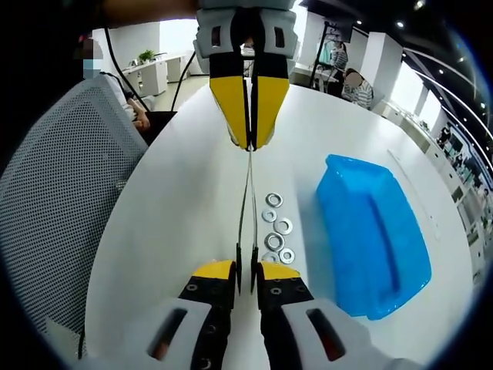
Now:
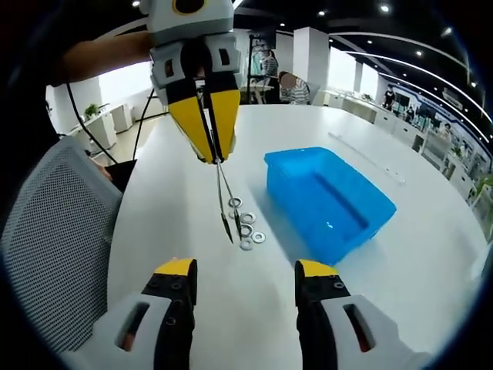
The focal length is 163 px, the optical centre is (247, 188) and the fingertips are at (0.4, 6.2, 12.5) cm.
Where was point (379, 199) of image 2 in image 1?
[420, 255]
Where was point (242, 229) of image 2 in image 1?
[271, 240]
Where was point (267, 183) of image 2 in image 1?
[318, 188]
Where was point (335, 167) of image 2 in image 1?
[392, 197]
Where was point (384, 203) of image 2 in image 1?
[423, 263]
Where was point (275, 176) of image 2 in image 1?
[330, 184]
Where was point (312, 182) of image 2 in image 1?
[363, 204]
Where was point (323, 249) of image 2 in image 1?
[351, 300]
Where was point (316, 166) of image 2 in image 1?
[374, 188]
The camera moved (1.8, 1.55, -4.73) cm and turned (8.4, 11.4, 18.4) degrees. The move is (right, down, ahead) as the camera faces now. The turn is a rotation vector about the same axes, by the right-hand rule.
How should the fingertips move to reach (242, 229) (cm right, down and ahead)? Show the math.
Match in image 1: (271, 240)
Lens distortion: small
With the camera's turn undone = (271, 240) rotated by (-8.4, -11.4, -18.4) degrees = (259, 260)
Disparity in y = 260 - 229 = 31 px
Pixels from centre = 260 - 188 = 72 px
Depth = (focal length × move down - pixels from centre × move ahead) / disparity = (163 × 1.55 - 72 × (-4.73)) / 31 = (252.65 - (-340.56)) / 31 = 593.21 / 31 = 19.1 cm
Right of the camera ≈ -0.7 cm
Down from the camera ≈ 5.0 cm
Offset = (right, down, depth) - fingertips = (-0.7, 5.0, 19.1) - (0.4, 6.2, 12.5) = (-1.1, -1.2, 6.6) cm
If I closed now, would that point be between the fingertips? no
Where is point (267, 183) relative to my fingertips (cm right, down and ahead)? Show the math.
Match in image 1: (318, 188)
Lens distortion: too large to triangulate
Estimated depth ≈ 24.5 cm
Right of the camera = (x - centre x) × depth / focal length = (267 - 247) × 24.5 / 163 = 3.0 cm
Down from the camera = (y - centre y) × depth / focal length = (183 - 188) × 24.5 / 163 = -0.8 cm
Offset = (right, down, depth) - fingertips = (3.0, -0.8, 24.5) - (0.4, 6.2, 12.5) = (2.6, -7.0, 12.0) cm
If I closed now, would that point be between the fingertips? no
